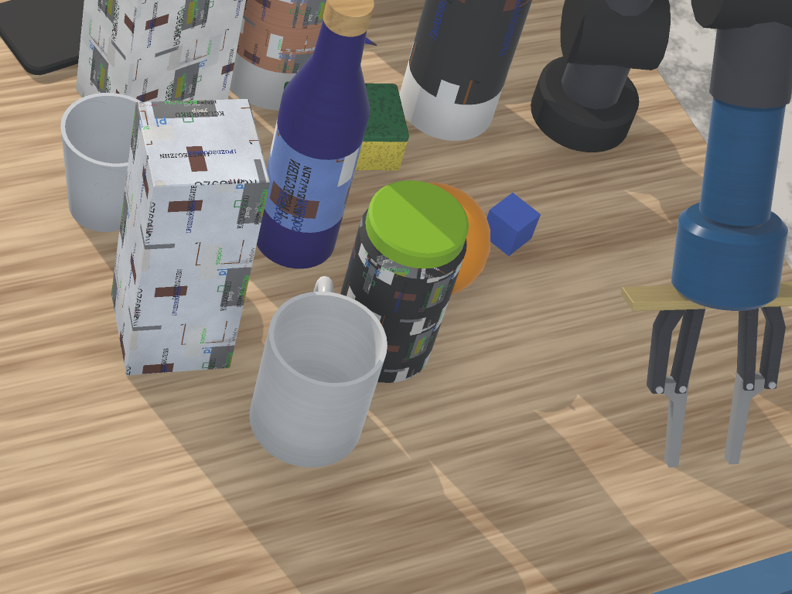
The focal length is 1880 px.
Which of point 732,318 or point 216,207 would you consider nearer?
point 216,207

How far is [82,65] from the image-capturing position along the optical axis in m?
1.393

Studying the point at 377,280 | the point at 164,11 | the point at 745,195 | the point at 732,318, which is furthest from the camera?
the point at 732,318

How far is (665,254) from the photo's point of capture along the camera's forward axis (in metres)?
1.432

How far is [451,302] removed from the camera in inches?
53.50

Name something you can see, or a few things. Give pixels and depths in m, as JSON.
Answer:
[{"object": "mug", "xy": [323, 353], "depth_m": 1.269}, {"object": "cube", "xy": [511, 223], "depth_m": 1.382}]

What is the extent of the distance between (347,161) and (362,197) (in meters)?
0.133

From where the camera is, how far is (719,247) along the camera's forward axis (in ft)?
3.640

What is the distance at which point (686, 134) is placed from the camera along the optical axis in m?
1.520

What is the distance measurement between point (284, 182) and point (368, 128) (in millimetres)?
131

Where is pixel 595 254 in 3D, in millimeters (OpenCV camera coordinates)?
(150, -32, 1418)

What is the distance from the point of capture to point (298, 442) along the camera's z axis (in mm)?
1223

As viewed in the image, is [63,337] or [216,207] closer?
[216,207]

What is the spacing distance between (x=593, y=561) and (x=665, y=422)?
0.443ft

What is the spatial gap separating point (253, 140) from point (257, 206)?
4.1 centimetres

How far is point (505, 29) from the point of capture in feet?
4.528

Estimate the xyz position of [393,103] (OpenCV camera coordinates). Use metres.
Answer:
(-0.002, -0.146, 1.421)

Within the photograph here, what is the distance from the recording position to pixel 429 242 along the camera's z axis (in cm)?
120.3
